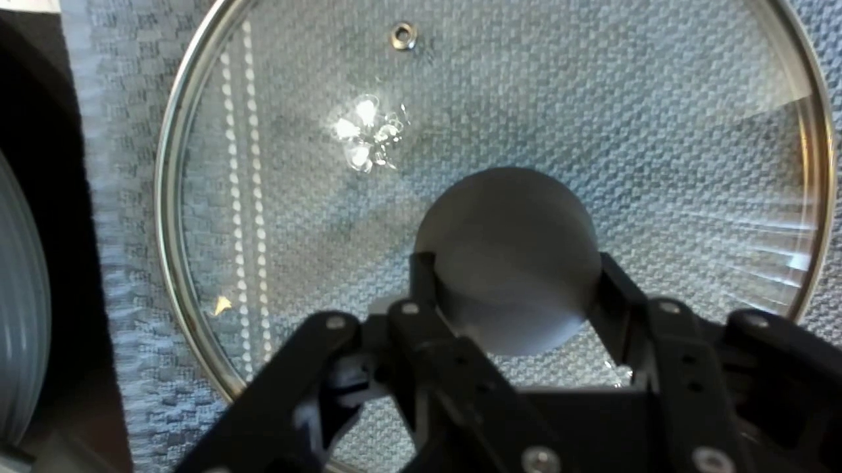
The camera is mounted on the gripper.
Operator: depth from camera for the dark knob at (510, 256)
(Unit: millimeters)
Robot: Estimated at 146mm.
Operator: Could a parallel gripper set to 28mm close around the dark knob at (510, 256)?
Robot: no
